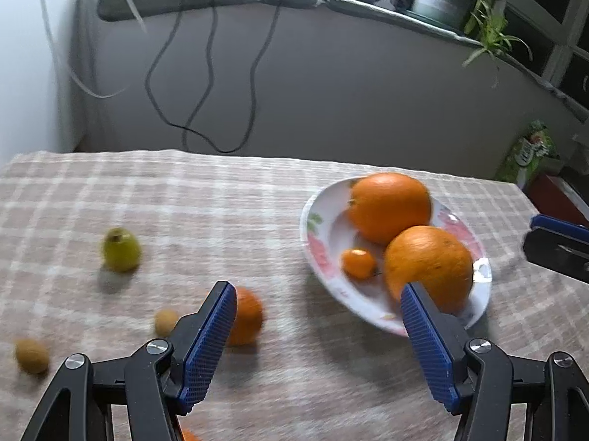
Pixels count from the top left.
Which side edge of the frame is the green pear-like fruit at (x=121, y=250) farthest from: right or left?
right
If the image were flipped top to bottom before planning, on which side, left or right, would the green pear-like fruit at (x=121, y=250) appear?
left
